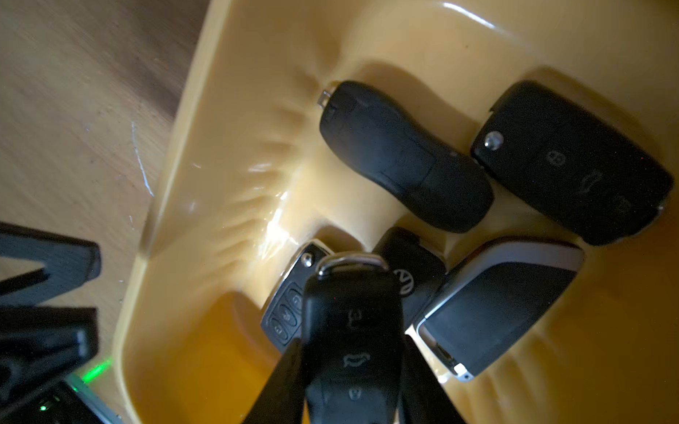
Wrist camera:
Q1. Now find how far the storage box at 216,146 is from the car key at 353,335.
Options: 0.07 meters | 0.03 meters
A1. 0.07 meters

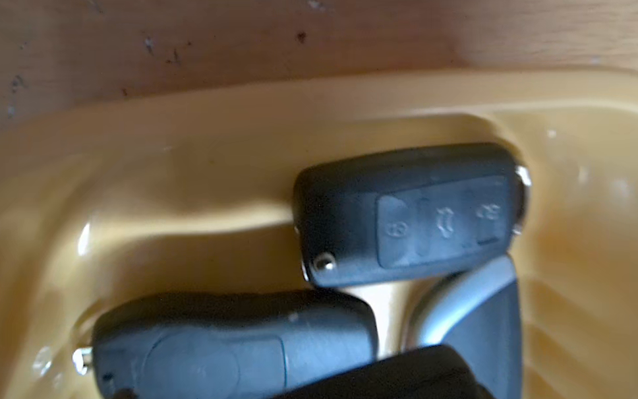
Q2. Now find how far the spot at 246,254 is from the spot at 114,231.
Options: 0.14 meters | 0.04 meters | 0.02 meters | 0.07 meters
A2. 0.04 meters

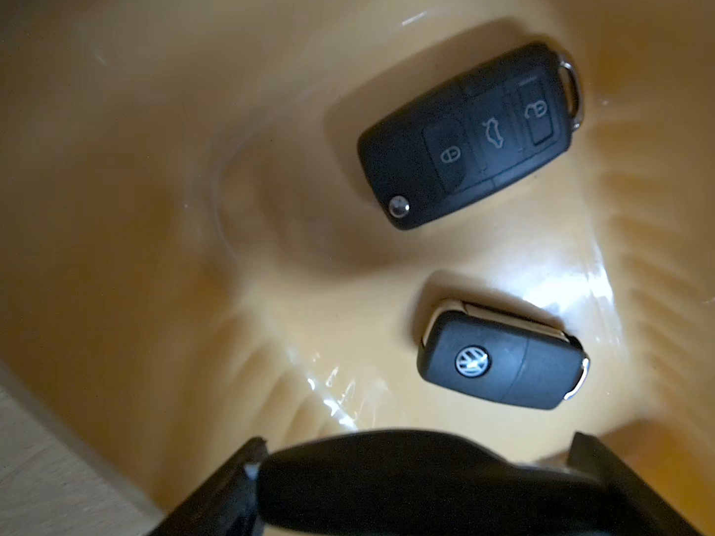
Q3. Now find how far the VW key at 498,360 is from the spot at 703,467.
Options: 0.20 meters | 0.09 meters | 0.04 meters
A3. 0.09 meters

